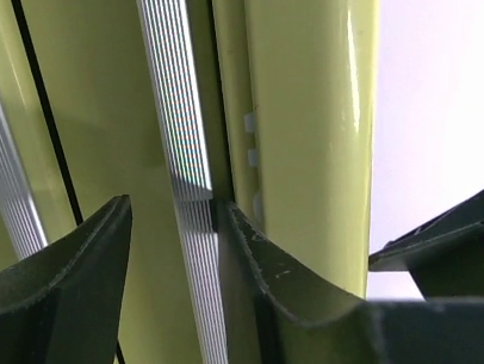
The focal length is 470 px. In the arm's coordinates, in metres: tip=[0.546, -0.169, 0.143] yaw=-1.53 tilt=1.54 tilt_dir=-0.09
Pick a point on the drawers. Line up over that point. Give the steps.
Drawers: at (98, 77)
Where the gripper would land: (1, 222)
Error right in the picture ≈ -0.041 m, ignoring height (the point only appears right of the landing spot because of the viewpoint)
Error up in the picture ≈ 0.021 m
Picture right, in the arm's axes = (cos(yaw), sin(yaw)) = (cos(-1.53), sin(-1.53)) = (0.041, -0.999)
Picture up, in the arm's axes = (-sin(yaw), cos(yaw)) = (0.999, 0.041)
Move = error right * picture right + error up * picture up = -0.041 * (0.041, -0.999) + 0.021 * (0.999, 0.041) = (0.019, 0.042) m
New position = tip + move = (0.546, -0.169) + (0.019, 0.042) = (0.565, -0.127) m
Length of the move = sqrt(0.019^2 + 0.042^2) = 0.046 m
Lined up before the move (within 0.02 m)? 0.046 >= 0.02, so no
